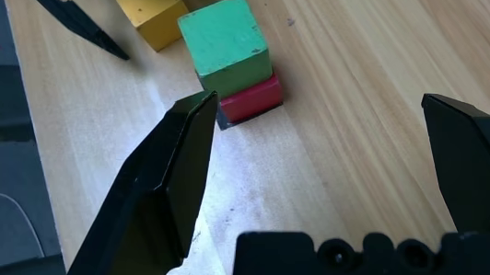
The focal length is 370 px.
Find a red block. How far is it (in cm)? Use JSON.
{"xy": [251, 97], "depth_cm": 23.3}
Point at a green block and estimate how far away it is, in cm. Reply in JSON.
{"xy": [223, 38], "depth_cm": 20.1}
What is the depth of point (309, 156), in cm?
25.1
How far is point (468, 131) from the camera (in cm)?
9.8
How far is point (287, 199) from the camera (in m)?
0.24
